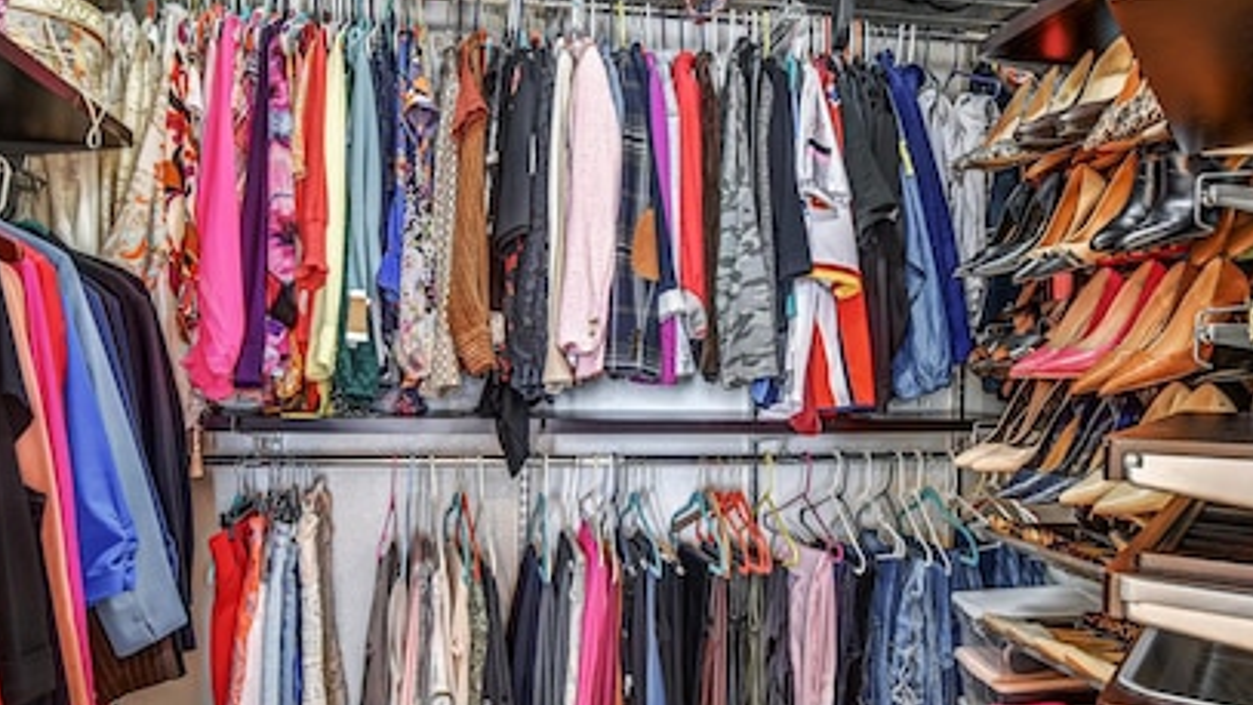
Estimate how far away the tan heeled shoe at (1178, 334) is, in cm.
139.5
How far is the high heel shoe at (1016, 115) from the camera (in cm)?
187.1
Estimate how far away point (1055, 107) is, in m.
1.713
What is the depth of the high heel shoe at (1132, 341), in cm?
152.1
